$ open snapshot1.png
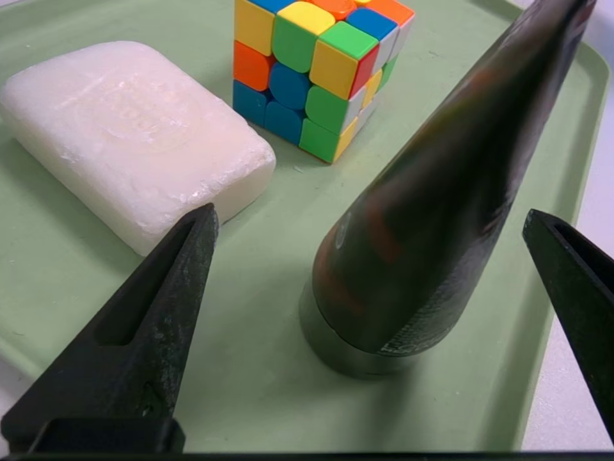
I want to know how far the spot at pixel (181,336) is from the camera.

around 9.5 centimeters

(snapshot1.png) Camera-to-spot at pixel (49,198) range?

around 15.4 centimeters

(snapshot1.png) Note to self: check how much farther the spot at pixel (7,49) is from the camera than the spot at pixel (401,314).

around 9.7 centimeters

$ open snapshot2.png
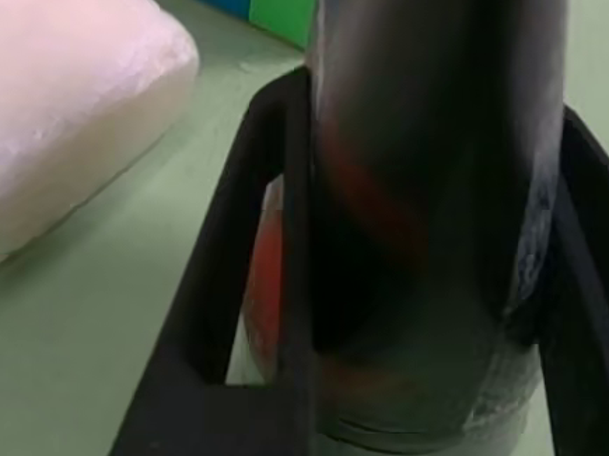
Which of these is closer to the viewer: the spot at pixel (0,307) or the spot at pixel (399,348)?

the spot at pixel (399,348)

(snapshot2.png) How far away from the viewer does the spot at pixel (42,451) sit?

around 14.8 centimeters

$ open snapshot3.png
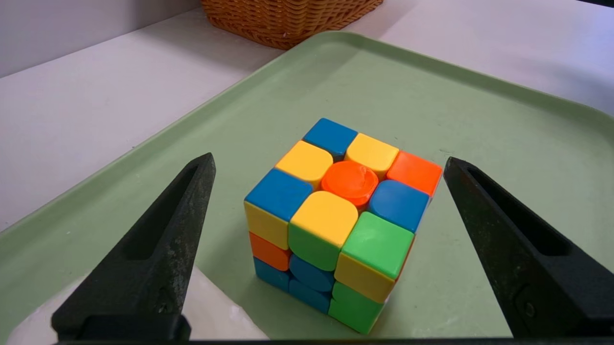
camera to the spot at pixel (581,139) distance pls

around 23.0 centimeters

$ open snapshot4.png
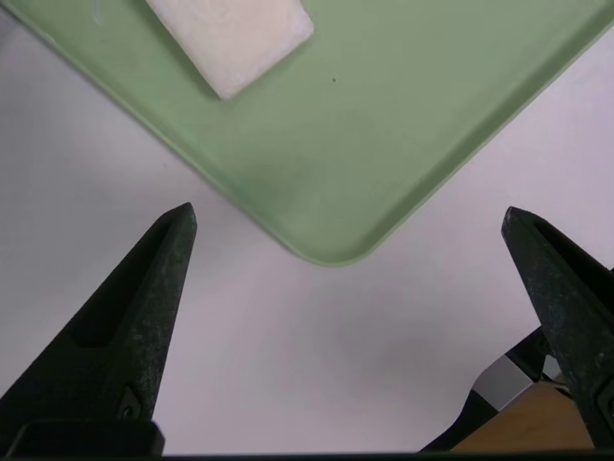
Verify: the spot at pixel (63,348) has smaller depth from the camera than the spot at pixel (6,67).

yes

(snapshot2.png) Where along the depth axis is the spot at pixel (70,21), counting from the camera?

around 16.1 centimeters

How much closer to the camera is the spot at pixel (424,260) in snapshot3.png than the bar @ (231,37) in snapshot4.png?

4.5 centimeters

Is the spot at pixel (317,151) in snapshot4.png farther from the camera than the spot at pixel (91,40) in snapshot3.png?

no

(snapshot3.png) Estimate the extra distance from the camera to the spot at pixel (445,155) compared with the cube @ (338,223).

around 11.0 centimeters

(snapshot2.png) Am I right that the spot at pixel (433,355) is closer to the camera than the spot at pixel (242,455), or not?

no

